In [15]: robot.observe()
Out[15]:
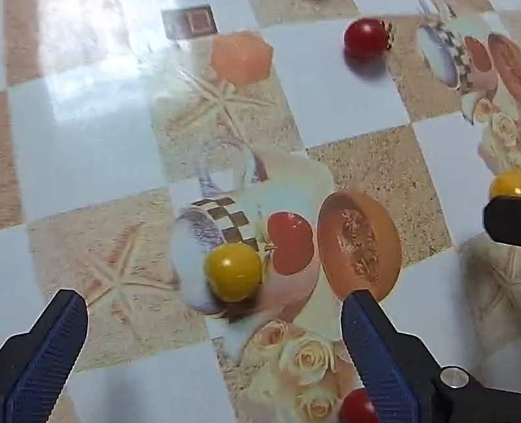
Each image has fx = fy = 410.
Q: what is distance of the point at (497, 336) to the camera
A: ~18.5 centimeters.
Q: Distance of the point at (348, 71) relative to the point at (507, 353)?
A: ~17.4 centimeters.
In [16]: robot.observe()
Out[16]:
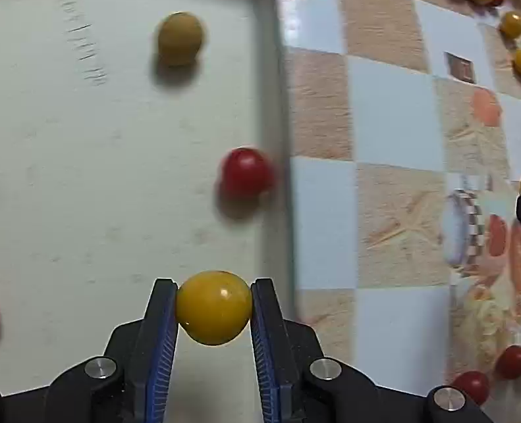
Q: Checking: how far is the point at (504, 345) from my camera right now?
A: ~21.6 centimeters.
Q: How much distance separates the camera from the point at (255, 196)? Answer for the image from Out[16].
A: ~17.7 centimeters.
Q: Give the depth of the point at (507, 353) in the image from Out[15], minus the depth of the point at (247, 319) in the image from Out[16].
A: 7.2 centimeters.
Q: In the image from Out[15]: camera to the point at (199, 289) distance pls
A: ~15.9 centimeters.
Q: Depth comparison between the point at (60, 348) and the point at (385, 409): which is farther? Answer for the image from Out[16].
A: The point at (60, 348).
